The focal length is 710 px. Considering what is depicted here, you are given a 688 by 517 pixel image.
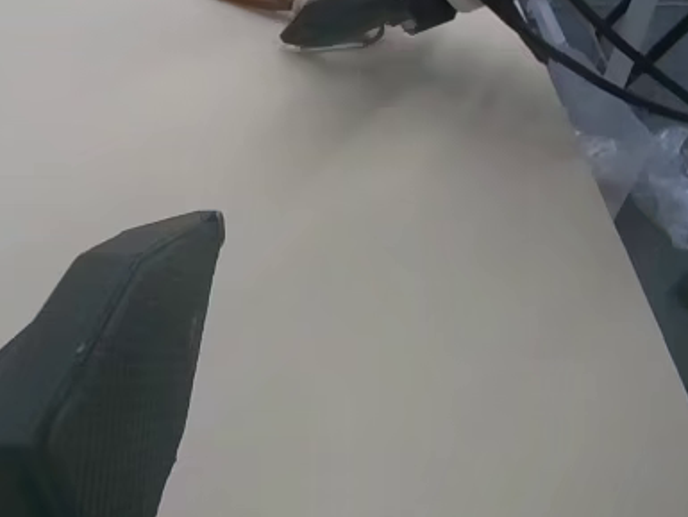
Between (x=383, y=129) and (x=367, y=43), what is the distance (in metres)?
0.088

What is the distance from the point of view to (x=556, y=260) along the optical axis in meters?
0.322

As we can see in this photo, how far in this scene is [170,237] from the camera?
88 mm

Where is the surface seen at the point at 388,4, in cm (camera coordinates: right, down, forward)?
(2.5, -14.6, 39.4)

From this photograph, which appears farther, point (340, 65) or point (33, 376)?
point (340, 65)

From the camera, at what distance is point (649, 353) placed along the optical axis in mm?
287

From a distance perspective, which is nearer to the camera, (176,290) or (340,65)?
(176,290)

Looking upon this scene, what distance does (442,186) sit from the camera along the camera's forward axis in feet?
1.160

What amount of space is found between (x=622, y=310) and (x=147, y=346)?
26.8cm

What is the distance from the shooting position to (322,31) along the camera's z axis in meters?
0.414

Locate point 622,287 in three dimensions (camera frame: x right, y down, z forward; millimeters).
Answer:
(127, 13, 312)

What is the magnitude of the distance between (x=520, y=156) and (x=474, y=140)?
2.7 cm

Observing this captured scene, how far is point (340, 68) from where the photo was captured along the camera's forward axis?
424 millimetres

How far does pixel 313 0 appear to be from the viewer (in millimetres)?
414

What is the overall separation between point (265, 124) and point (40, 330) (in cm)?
32.4

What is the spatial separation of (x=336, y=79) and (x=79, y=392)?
37.1 cm

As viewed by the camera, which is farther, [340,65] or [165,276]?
[340,65]

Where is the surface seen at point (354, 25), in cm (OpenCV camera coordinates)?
(0.6, -13.7, 40.7)

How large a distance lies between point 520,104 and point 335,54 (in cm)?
12.0

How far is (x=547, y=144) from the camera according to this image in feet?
1.246

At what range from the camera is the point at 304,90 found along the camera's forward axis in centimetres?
40.6
